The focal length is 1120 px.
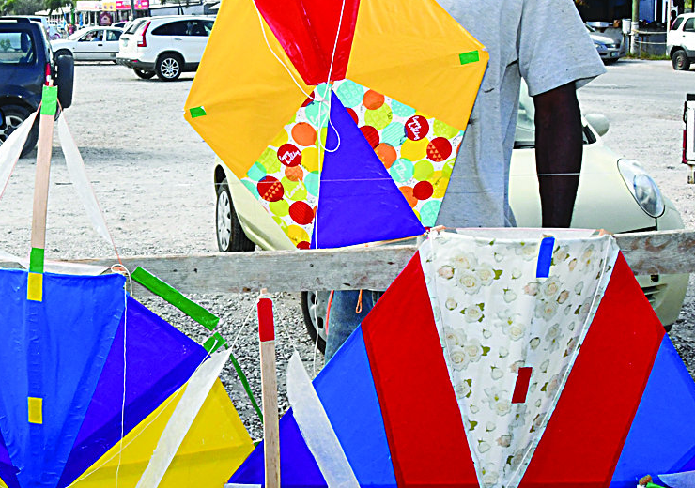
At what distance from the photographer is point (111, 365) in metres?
2.11

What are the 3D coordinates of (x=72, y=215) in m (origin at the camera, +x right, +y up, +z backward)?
(-2.22, 0.23, -8.93)

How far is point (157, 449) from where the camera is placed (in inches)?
79.2

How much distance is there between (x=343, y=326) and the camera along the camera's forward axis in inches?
108

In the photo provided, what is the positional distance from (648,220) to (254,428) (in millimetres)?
2169

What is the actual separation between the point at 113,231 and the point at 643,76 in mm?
22347

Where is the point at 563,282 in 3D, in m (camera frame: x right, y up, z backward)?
(0.40, -0.07, -2.11)

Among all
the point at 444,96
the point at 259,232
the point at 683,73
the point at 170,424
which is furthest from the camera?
the point at 683,73

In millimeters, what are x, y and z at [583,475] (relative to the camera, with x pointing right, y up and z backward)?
(450, -443, -2185)

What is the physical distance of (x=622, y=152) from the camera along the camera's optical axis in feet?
41.2

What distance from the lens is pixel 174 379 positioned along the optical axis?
2145 mm

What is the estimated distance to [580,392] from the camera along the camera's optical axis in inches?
85.4

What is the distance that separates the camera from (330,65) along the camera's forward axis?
8.05 ft

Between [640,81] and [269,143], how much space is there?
82.0 feet

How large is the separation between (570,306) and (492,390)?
215 mm

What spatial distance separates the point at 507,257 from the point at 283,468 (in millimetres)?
571

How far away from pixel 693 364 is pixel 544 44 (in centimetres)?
313

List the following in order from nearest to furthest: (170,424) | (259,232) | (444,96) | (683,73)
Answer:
(170,424)
(444,96)
(259,232)
(683,73)

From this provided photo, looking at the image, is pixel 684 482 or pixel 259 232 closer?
pixel 684 482

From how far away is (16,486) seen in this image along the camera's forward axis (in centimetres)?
210

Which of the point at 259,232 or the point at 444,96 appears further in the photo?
the point at 259,232

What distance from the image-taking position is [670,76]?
28839 millimetres
